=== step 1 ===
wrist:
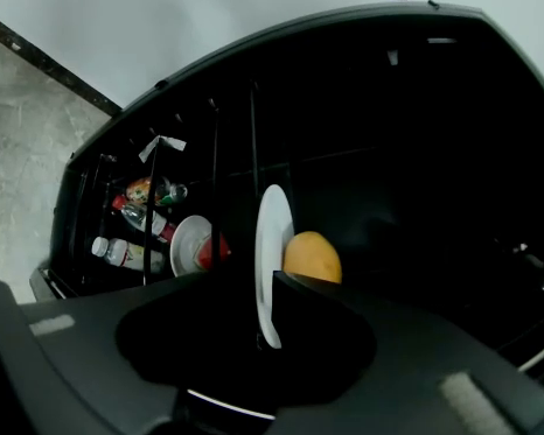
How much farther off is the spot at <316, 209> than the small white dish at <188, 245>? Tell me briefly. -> It's 8.1cm farther away.
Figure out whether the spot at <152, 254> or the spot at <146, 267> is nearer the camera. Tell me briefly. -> That's the spot at <146, 267>.
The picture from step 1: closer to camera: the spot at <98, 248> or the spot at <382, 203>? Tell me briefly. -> The spot at <98, 248> is the nearer one.
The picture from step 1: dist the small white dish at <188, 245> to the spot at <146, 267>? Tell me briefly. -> Straight line: 10.2cm.
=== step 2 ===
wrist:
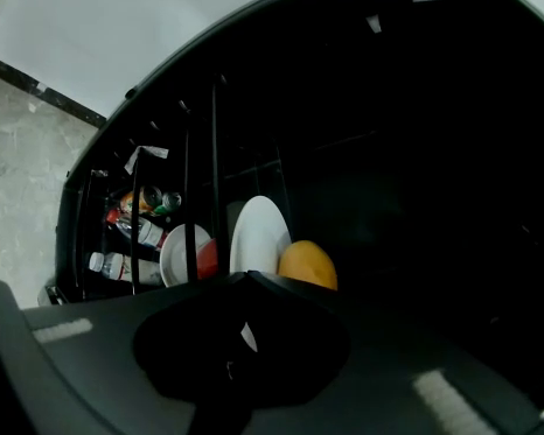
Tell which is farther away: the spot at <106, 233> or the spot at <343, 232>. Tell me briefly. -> the spot at <106, 233>
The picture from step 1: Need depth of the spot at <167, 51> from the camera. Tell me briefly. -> Approximately 30.6cm.
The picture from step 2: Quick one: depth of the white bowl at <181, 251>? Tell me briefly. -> Estimated at 32.1cm.
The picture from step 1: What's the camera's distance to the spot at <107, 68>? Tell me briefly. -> 28.4cm from the camera.
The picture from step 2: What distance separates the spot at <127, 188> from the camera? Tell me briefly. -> Estimated at 39.5cm.
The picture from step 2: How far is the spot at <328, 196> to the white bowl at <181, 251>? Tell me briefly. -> Around 32.3cm, point to point.
